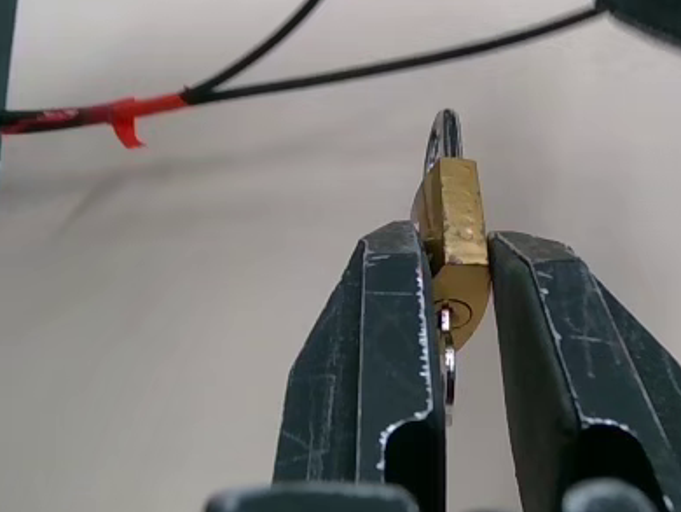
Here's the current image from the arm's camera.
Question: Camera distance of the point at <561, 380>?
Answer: 6.3 cm

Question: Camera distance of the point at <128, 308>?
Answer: 28.7 cm

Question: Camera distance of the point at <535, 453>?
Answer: 7.2 cm

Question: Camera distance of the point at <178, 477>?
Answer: 25.1 cm

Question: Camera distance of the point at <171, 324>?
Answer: 28.3 cm

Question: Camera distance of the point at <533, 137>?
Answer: 33.4 cm

